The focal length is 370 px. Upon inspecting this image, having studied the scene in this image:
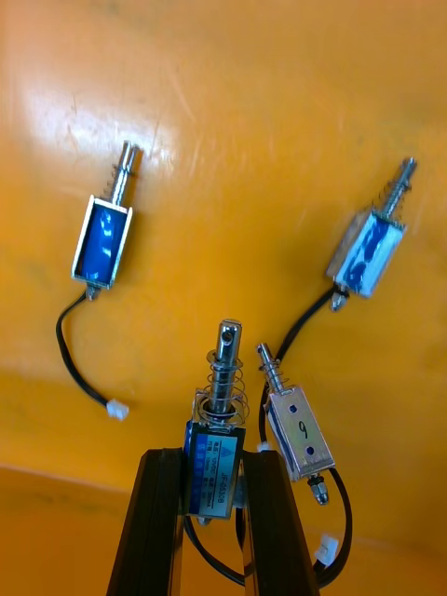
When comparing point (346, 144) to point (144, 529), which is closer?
point (144, 529)

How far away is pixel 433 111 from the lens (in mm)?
132

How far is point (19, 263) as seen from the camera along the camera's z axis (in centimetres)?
14.7

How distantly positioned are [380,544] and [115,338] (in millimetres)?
167

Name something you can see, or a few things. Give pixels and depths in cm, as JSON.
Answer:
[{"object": "bin", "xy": [279, 94], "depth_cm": 13.1}]

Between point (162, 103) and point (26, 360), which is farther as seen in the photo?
point (26, 360)

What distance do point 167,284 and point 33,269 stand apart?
5.5cm

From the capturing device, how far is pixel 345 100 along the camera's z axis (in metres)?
0.131

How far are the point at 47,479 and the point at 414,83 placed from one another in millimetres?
228

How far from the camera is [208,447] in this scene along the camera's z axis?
0.318 ft

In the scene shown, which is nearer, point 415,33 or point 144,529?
point 144,529

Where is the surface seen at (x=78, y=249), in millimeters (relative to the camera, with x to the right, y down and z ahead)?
(-48, -14, 130)

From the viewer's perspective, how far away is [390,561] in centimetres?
17.5

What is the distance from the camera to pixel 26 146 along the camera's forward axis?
0.445ft

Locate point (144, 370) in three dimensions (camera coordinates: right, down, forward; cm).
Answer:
(-3.0, 3.5, 15.9)

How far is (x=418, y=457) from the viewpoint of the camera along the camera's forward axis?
0.169 m

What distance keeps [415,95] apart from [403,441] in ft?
0.478

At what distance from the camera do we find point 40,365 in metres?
0.159
